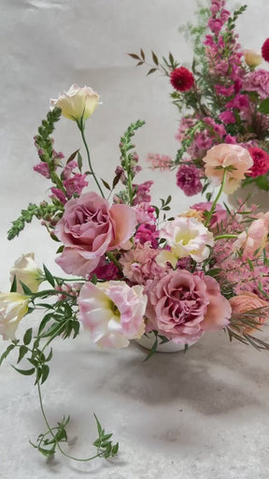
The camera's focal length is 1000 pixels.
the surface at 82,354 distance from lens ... 124 cm
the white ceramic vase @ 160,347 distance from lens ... 122 cm
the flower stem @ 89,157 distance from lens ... 109 cm
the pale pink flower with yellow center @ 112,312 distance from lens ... 101 cm
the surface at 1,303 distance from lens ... 104 cm
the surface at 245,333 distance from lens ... 110 cm
